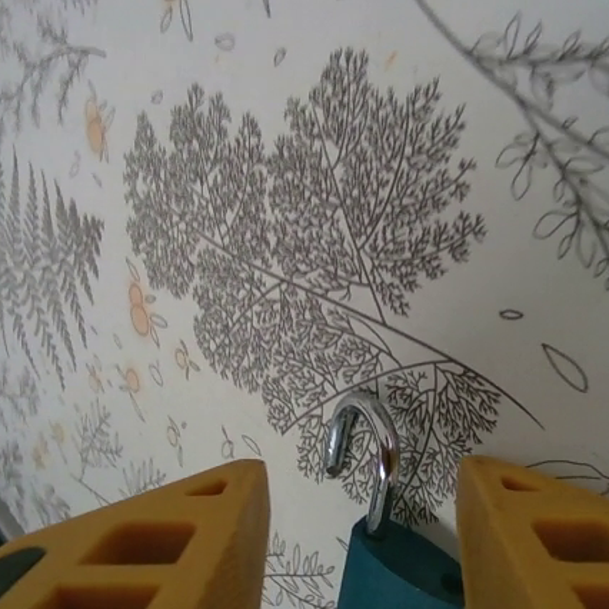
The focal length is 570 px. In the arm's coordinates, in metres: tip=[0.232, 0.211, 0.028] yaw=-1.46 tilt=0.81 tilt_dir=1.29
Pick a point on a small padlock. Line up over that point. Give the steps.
Small padlock: at (402, 582)
Going straight down, the gripper lands at: (424, 453)
Error right in the picture ≈ 0.003 m
Error up in the picture ≈ -0.019 m
Picture right, in the arm's axes = (cos(yaw), sin(yaw)) = (cos(-1.46), sin(-1.46)) = (0.111, -0.994)
Picture up, in the arm's axes = (-sin(yaw), cos(yaw)) = (0.994, 0.111)
Move = error right * picture right + error up * picture up = 0.003 * (0.111, -0.994) + (-0.019) * (0.994, 0.111) = (-0.019, -0.005) m
Target = tip + move = (0.232, 0.211) + (-0.019, -0.005) = (0.213, 0.206) m
Distance to move = sqrt((-0.019)^2 + (-0.005)^2) = 0.01965 m
Lined up before moving (within 0.02 m)? 0.01965 < 0.02, so yes
